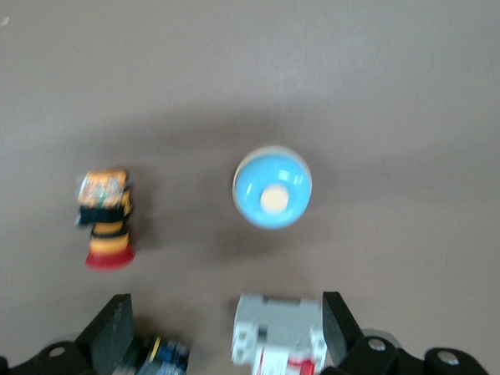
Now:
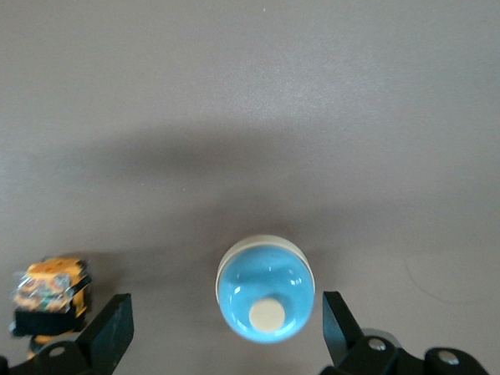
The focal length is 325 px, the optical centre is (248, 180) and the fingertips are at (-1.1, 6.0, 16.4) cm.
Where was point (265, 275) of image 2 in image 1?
[272, 173]
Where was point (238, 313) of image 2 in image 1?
[252, 201]
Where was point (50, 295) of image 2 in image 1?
[104, 196]
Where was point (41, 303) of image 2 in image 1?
[98, 202]
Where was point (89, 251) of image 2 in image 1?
[131, 164]
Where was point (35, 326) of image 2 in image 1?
[95, 218]
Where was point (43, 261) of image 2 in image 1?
[97, 171]
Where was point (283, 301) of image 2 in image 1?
[286, 188]
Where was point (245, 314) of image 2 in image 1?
[257, 201]
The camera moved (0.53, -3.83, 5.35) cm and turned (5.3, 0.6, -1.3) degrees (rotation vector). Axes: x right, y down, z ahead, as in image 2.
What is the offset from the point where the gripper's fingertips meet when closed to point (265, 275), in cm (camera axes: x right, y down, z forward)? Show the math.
In image 1: (272, 173)
Lens distortion: small
Corrected for the turn = (272, 173) rotated by (-5.3, -0.6, 1.3) degrees = (268, 204)
Disparity in y = 204 - 275 = -71 px
Pixels from centre = 204 - 180 = 24 px
Depth = (focal length * move down - pixels from centre * move ahead) / disparity = (325 * (-3.83) - 24 * 5.35) / (-71) = (-1244.75 - 128.4) / (-71) = -1373.15 / (-71) = 19.3 cm
Right of the camera = (x - centre x) * depth / focal length = (265 - 248) * 19.3 / 325 = 1.0 cm
Down from the camera = (y - centre y) * depth / focal length = (275 - 180) * 19.3 / 325 = 5.6 cm
Offset = (right, down, depth) - fingertips = (1.0, 5.6, 19.3) - (-1.1, 6.0, 16.4) = (2.1, -0.4, 2.9) cm
If I closed now, would that point be between the fingertips? no
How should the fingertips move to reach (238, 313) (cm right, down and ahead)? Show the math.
In image 1: (252, 201)
Lens distortion: small
Corrected for the turn = (252, 201) rotated by (-5.3, -0.6, 1.3) degrees = (248, 232)
Disparity in y = 232 - 313 = -81 px
Pixels from centre = 232 - 180 = 52 px
Depth = (focal length * move down - pixels from centre * move ahead) / disparity = (325 * (-3.83) - 52 * 5.35) / (-81) = (-1244.75 - 278.2) / (-81) = -1522.95 / (-81) = 18.8 cm
Right of the camera = (x - centre x) * depth / focal length = (238 - 248) * 18.8 / 325 = -0.6 cm
Down from the camera = (y - centre y) * depth / focal length = (313 - 180) * 18.8 / 325 = 7.7 cm
Offset = (right, down, depth) - fingertips = (-0.6, 7.7, 18.8) - (-1.1, 6.0, 16.4) = (0.5, 1.7, 2.4) cm
If I closed now, would that point be between the fingertips? no
